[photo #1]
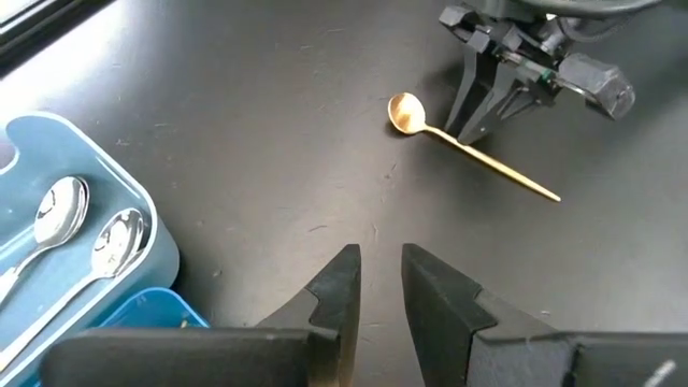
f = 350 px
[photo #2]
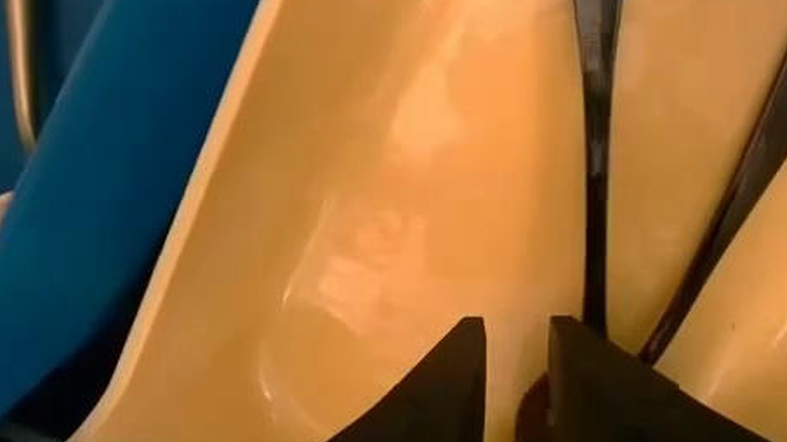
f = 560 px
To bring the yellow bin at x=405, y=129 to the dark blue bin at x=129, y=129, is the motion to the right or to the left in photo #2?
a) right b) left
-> b
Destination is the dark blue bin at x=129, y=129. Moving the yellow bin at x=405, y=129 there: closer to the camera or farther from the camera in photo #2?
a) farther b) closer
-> b
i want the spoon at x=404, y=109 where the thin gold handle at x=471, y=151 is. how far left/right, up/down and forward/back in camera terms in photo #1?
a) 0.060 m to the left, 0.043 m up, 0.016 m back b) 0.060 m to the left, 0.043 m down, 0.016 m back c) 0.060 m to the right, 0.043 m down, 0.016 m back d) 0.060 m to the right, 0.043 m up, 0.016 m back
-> c
